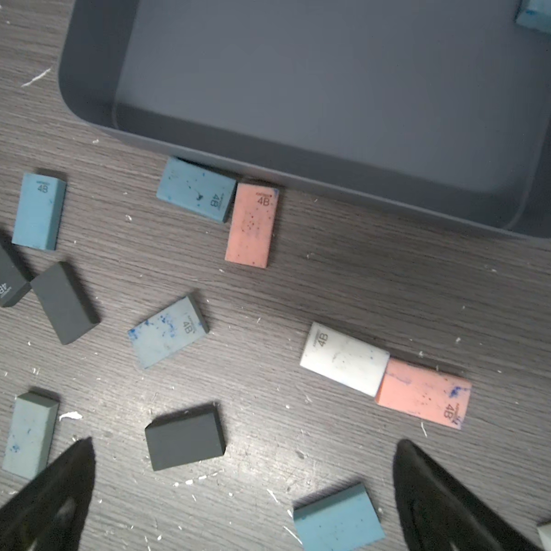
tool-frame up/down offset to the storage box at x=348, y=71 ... up by 11 cm
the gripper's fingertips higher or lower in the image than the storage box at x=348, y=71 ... lower
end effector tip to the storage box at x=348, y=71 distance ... 19 cm
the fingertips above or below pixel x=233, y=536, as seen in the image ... above
